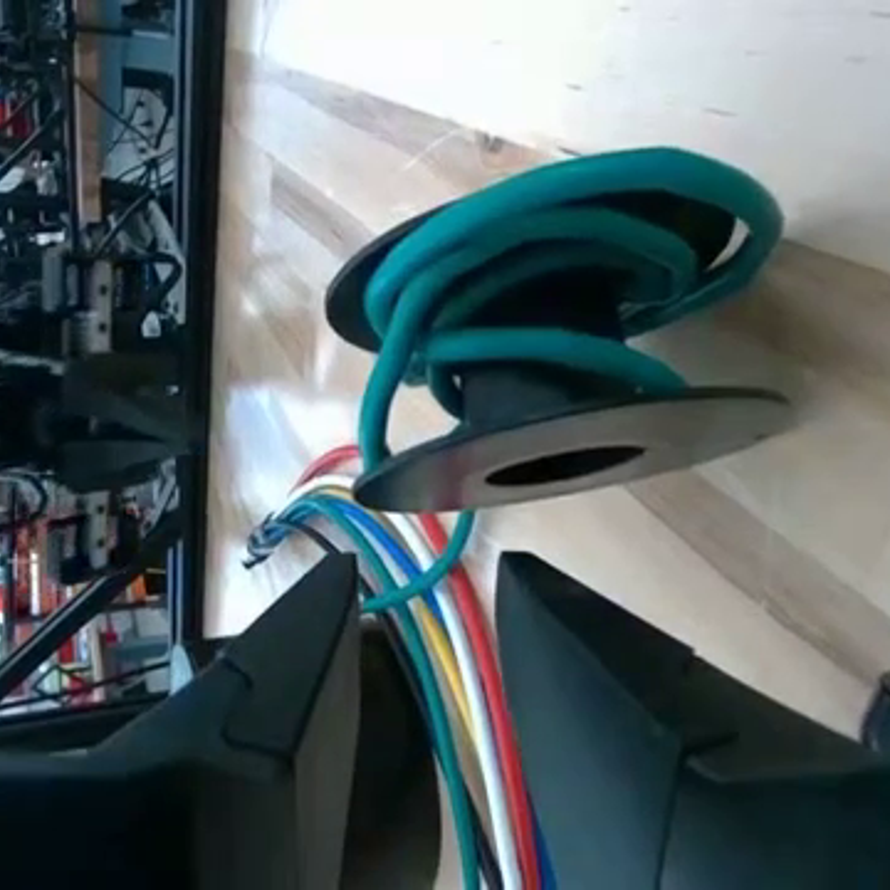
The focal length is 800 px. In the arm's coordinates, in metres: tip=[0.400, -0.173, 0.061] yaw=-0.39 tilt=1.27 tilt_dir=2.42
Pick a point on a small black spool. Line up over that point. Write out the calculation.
Small black spool: at (564, 433)
Spot straight below the gripper: (792, 549)
Error right in the image ≈ 0.008 m (measured in the arm's xy plane; from this camera angle, the point appears left of the landing spot)
Error up in the image ≈ 0.020 m
Image right, in the arm's axes = (cos(yaw), sin(yaw)) = (cos(-0.39), sin(-0.39)) = (0.925, -0.380)
Image up, in the arm's axes = (-sin(yaw), cos(yaw)) = (0.380, 0.925)
Move = error right · image right + error up · image up = 0.008 · (0.925, -0.380) + 0.020 · (0.380, 0.925) = (0.015, 0.015) m
Goal = tip + move = (0.400, -0.173) + (0.015, 0.015) = (0.415, -0.158) m
Length of the move = √(0.015² + 0.015²) = 0.021 m
Lined up to begin with (within 0.02 m)? 0.021 ≥ 0.02, so no
